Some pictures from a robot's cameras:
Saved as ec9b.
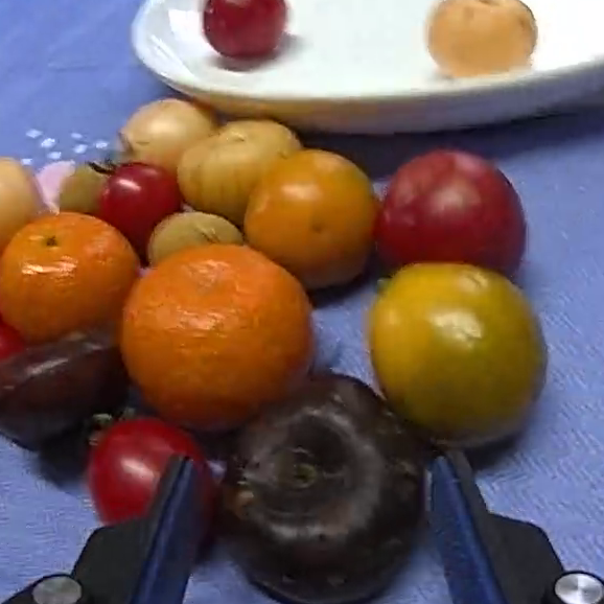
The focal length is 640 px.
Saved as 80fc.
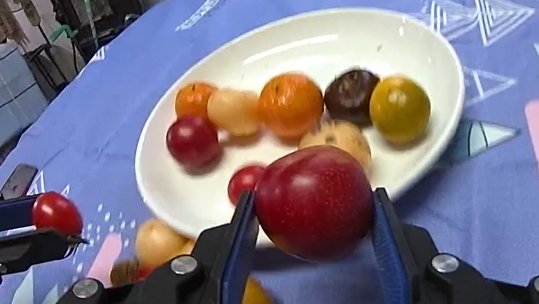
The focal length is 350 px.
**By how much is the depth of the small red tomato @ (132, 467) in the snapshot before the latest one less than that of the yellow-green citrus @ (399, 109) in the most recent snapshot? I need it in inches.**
2.7

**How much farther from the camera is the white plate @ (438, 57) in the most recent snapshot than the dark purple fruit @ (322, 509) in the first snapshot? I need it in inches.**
5.1

